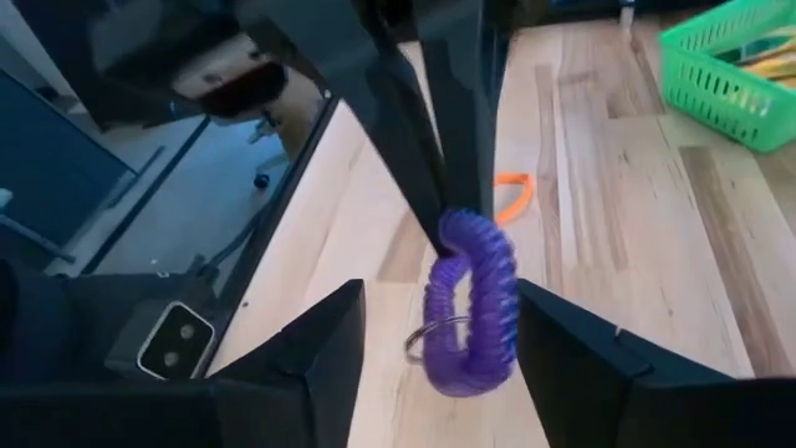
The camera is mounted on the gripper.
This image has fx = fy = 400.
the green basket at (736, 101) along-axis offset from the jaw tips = 194 millimeters
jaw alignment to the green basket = Right: 219 millimeters, up: 38 millimeters
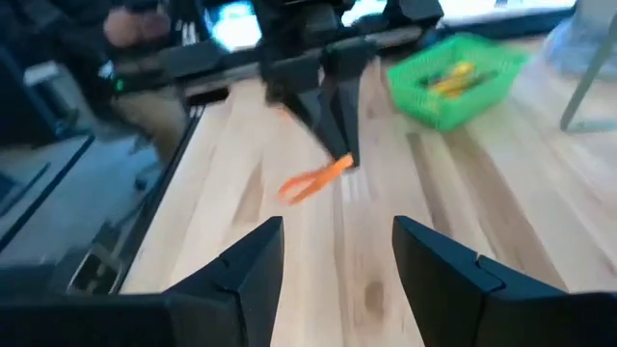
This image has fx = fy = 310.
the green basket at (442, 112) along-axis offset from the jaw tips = 287 millimeters
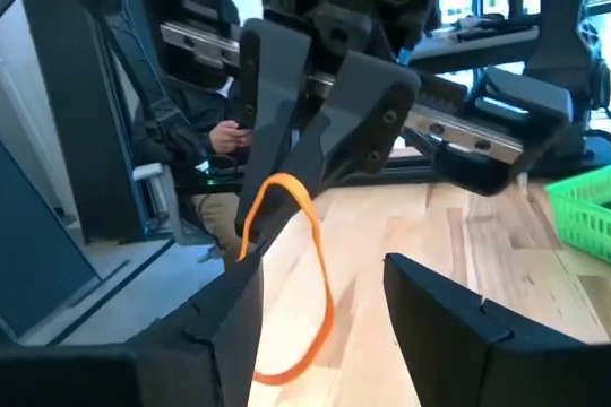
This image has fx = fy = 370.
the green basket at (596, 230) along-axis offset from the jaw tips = 195 millimeters
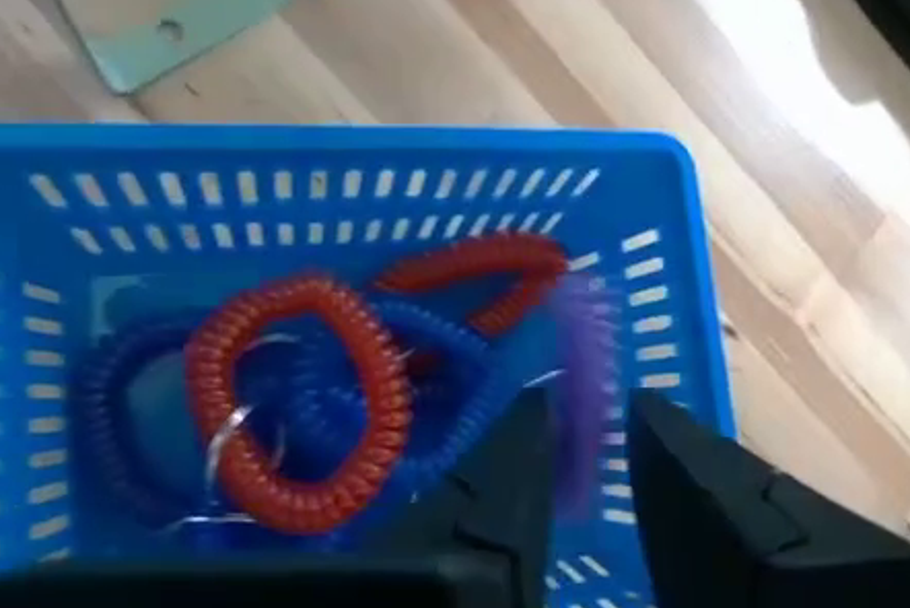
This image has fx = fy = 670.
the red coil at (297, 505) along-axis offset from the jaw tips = 16 millimeters
